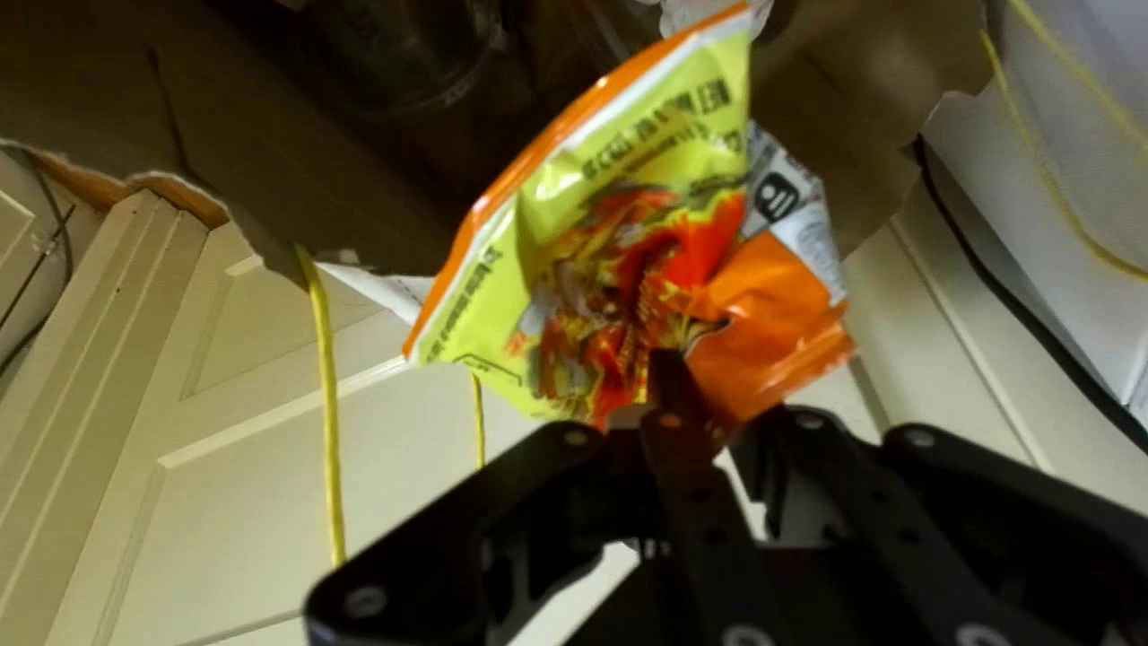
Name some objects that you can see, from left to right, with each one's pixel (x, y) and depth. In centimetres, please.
white panel door: [209, 527], 76.8 cm
brown cardboard box: [219, 98], 18.5 cm
black cable: [1094, 392], 32.6 cm

